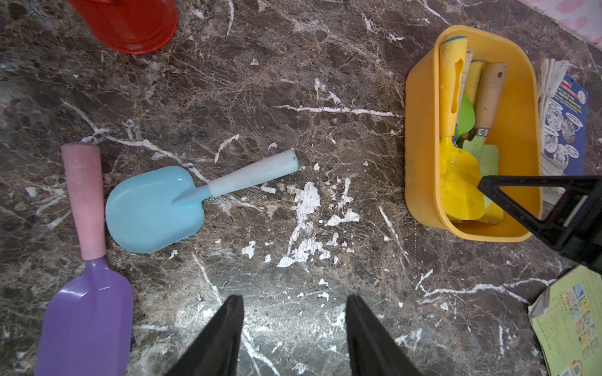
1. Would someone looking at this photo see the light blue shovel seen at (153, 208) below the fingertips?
No.
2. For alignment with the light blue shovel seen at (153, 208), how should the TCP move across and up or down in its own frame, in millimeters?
Move 145 mm to the left and 29 mm down.
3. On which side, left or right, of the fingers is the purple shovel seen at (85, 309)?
Going by the photo, left.
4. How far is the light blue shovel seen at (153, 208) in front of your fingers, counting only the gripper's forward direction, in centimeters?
Roughly 12.4 cm ahead of the tips.
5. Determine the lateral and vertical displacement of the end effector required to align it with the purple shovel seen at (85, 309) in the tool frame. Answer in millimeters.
The alignment correction needed for the purple shovel seen at (85, 309) in the tool frame is 195 mm to the left and 96 mm down.
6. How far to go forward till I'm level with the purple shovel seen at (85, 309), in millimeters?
It's 65 mm.
